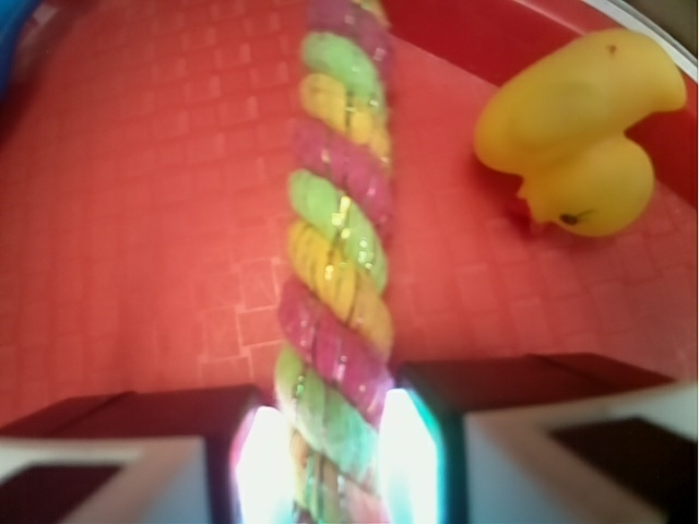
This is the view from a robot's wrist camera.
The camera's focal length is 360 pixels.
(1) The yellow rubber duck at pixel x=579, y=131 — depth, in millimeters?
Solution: 52 millimeters
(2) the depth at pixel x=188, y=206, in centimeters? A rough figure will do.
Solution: 8 centimeters
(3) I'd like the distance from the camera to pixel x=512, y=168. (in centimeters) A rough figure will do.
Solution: 6 centimeters
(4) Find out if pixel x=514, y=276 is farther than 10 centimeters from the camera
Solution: no
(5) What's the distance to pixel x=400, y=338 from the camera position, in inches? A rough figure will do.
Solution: 3 inches
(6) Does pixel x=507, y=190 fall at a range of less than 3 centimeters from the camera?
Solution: no
